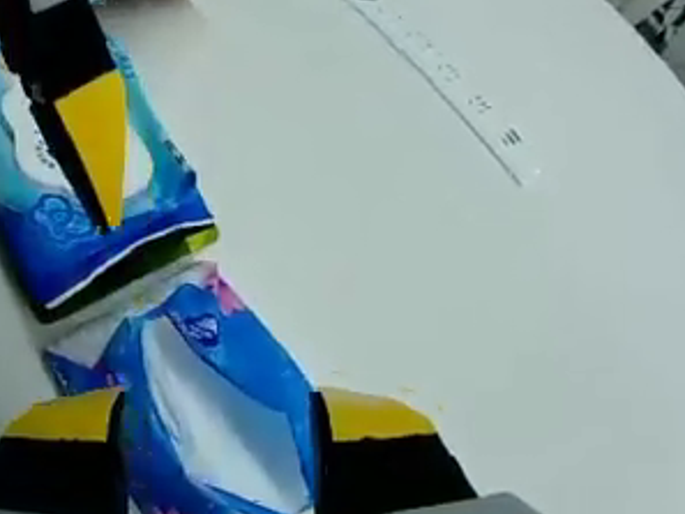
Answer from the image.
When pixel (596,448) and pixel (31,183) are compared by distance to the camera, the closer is pixel (31,183).
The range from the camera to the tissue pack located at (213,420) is 0.186 meters.
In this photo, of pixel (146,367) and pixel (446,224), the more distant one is pixel (446,224).
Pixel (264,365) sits 0.209 meters from the camera.
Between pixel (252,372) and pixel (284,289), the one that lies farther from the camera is pixel (284,289).
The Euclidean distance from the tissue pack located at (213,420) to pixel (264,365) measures 0.035 meters.
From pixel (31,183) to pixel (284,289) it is 0.153 meters.
